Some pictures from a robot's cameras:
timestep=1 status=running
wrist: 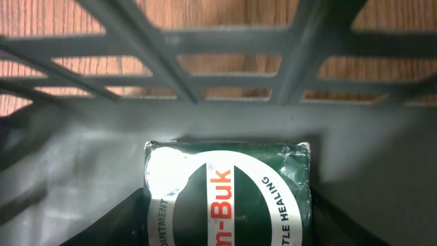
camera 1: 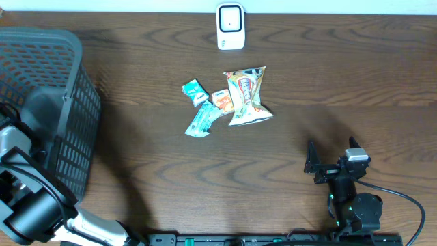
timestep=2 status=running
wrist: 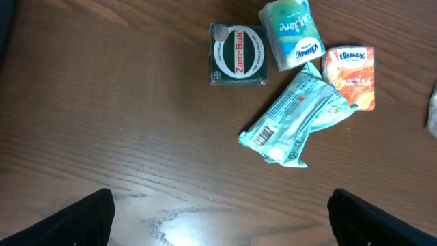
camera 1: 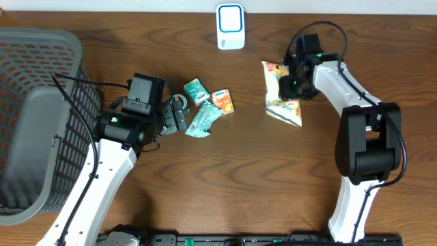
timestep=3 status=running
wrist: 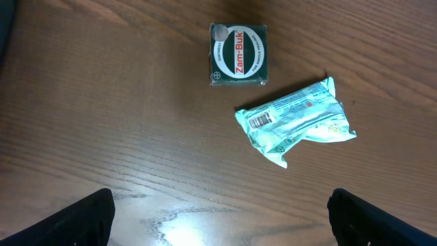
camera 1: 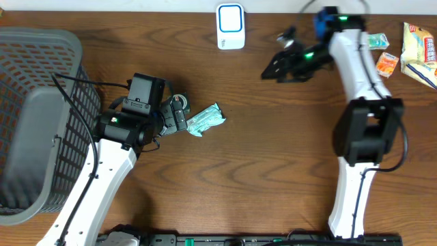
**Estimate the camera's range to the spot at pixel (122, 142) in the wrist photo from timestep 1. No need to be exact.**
approximately 11 cm

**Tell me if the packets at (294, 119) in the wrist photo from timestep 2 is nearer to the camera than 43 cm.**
yes

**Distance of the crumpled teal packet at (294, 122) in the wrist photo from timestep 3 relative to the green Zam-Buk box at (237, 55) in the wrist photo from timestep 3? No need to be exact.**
approximately 9 cm

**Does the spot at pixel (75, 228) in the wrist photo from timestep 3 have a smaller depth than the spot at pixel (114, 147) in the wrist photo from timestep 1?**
yes

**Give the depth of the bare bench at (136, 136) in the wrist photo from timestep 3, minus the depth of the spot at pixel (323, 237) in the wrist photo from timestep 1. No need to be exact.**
18 cm

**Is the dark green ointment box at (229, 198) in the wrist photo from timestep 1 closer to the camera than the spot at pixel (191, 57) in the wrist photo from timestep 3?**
yes

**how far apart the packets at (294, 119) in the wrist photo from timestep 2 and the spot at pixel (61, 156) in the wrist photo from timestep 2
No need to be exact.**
approximately 26 cm

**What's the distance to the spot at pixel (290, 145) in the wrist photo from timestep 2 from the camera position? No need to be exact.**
approximately 23 cm

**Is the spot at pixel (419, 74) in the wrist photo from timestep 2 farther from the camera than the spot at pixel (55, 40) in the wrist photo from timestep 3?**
yes

